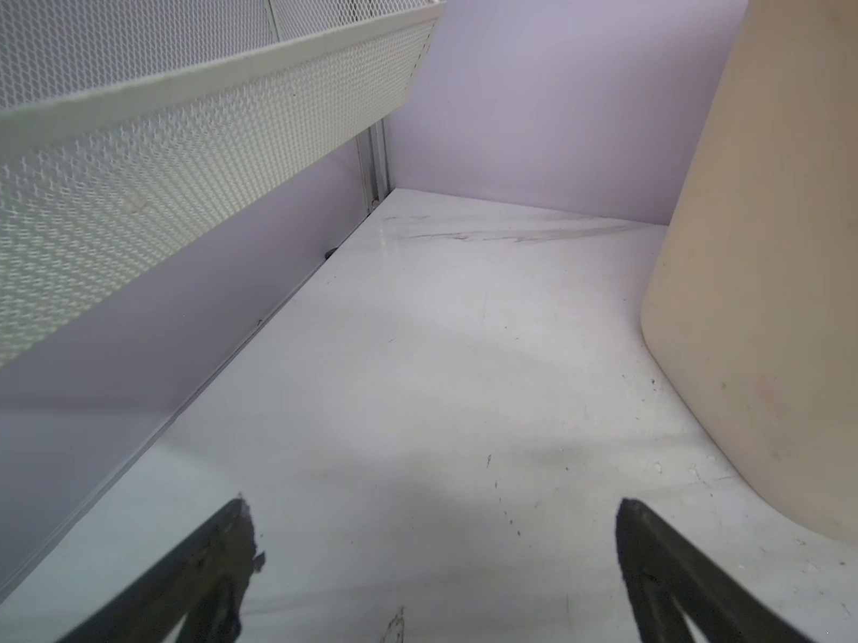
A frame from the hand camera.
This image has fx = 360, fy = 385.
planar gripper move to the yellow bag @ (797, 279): 15.3 centimeters to the right, then 3.2 centimeters up
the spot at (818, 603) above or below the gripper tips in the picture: below
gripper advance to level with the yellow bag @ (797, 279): 8.0 centimeters
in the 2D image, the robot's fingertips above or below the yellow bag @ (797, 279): below
